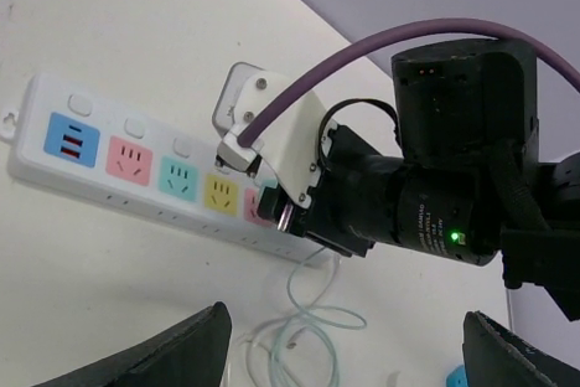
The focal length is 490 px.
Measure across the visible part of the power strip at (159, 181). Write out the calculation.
Physical span ≈ 8.0 cm
Edge pixels: (148, 217), (176, 130)
Span in pixels = √((176 − 148)² + (217 − 130)²) = 91 px
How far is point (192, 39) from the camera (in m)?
0.496
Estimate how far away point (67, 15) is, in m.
0.403
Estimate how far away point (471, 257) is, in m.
0.275
